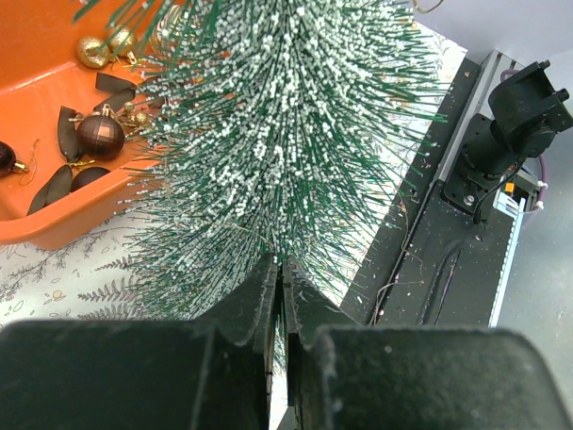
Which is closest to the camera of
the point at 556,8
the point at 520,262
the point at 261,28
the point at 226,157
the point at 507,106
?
the point at 261,28

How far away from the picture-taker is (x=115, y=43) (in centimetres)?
46.8

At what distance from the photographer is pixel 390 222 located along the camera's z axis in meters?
0.475

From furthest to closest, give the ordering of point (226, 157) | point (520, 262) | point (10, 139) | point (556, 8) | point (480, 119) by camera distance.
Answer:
point (556, 8), point (480, 119), point (520, 262), point (10, 139), point (226, 157)

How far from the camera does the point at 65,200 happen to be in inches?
10.98

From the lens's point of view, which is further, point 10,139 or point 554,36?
point 554,36

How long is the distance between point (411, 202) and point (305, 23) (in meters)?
0.422

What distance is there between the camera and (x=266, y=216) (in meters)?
0.146

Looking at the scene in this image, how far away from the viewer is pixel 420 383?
0.102ft

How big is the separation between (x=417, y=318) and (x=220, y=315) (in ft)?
1.241

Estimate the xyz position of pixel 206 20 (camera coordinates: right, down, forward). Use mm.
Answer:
(-25, -61, 114)

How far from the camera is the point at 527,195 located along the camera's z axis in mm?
541

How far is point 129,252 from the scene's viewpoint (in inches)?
14.86

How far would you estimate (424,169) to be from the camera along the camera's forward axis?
0.536m

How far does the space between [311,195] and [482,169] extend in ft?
1.526

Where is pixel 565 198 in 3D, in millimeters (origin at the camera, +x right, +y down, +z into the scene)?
(423, -25, 555)

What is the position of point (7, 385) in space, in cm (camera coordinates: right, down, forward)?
(-2.4, 1.4, 3.1)

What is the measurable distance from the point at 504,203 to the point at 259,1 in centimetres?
52.6

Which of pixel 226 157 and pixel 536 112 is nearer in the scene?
pixel 226 157

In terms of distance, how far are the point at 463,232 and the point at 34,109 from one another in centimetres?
55.1

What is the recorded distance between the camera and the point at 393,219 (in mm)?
473

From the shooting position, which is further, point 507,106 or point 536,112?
point 507,106

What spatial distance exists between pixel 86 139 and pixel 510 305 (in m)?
0.523
